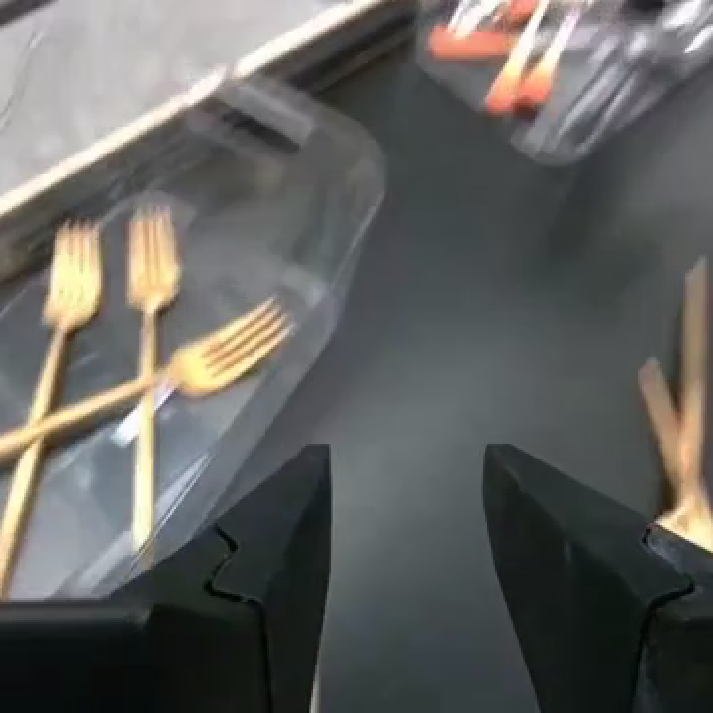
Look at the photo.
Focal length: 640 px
The gold utensil near 218,357 - right of the hand or not? (yes/no)
no
Please estimate how far the gold utensil near 218,357 lies ahead of the gripper tips along its pointing axis. In cm, please. Just the number.
20.8
